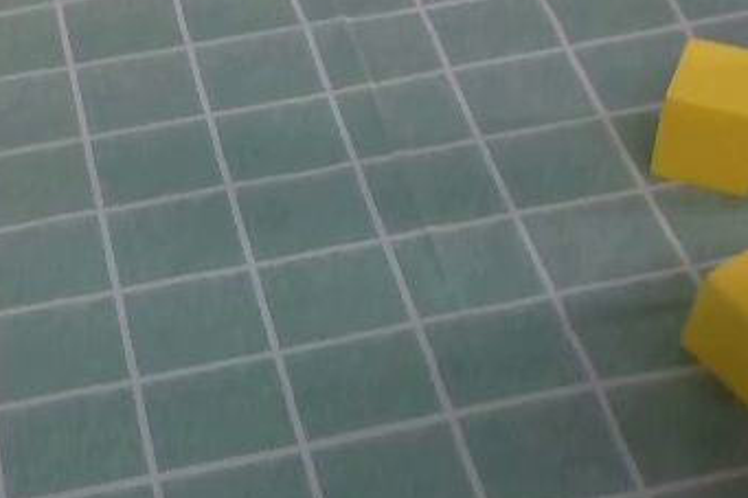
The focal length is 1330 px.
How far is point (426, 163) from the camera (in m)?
0.512
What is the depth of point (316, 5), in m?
0.574
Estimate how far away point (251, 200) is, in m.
0.505
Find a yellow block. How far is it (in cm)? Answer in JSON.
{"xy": [724, 91], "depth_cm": 47.1}
